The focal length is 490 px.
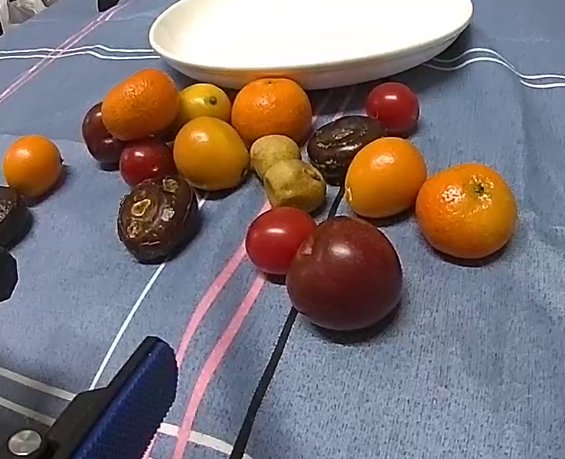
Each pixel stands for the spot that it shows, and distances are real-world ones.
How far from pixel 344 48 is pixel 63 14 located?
43.9cm

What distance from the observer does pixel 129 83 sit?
0.800 feet

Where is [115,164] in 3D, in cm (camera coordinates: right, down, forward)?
(-10.7, -3.9, 29.2)

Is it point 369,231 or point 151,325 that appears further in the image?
point 151,325

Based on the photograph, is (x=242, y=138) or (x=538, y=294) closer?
(x=538, y=294)

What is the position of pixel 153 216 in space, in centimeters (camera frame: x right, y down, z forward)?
(-6.0, -0.6, 21.9)

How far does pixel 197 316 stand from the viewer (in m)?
0.193

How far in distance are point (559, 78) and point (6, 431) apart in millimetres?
392

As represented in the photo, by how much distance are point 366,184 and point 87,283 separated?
0.140 metres

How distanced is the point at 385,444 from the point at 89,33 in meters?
0.515

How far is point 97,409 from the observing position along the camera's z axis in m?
0.084

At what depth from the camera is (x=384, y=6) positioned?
404 mm

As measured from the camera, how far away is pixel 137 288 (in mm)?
215

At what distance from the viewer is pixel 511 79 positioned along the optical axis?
288mm

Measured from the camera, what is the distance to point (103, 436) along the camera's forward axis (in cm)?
8.0

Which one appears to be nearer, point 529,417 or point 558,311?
point 529,417

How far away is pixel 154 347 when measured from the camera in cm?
10.7

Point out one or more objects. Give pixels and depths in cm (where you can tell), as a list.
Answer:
- mandarin (464, 211): 18.4 cm
- dark red plum (343, 273): 16.3 cm
- tomato (279, 239): 19.7 cm
- thin black cord (247, 423)
